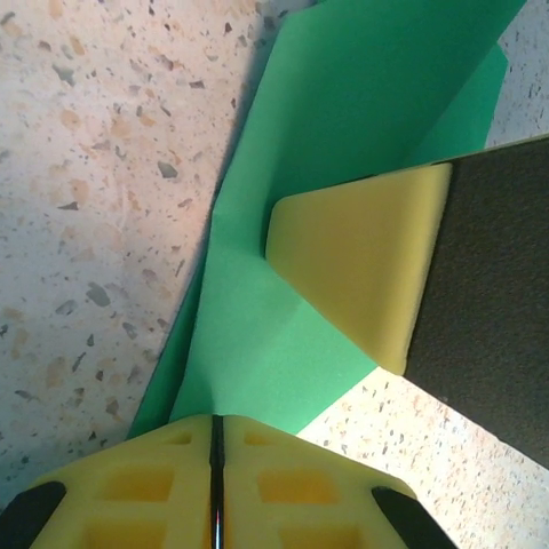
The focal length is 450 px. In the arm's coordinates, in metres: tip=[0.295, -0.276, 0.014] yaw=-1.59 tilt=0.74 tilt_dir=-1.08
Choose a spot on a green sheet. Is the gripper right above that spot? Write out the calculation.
Green sheet: at (375, 86)
Going straight down, the gripper lands at: (203, 428)
Offset right in the image ≈ 0.052 m
Offset up in the image ≈ 0.079 m
Image right, in the arm's axes = (cos(yaw), sin(yaw)) = (cos(-1.59), sin(-1.59)) = (-0.019, -1.000)
Image up, in the arm's axes = (-sin(yaw), cos(yaw)) = (1.000, -0.019)
Move = offset right × image right + offset up × image up = 0.052 × (-0.019, -1.000) + 0.079 × (1.000, -0.019) = (0.078, -0.054) m
New position = tip + move = (0.295, -0.276) + (0.078, -0.054) = (0.373, -0.330) m
Length of the move = √(0.078² + (-0.054)²) = 0.095 m
Lined up (within 0.02 m)? 0.095 ≥ 0.02, so no
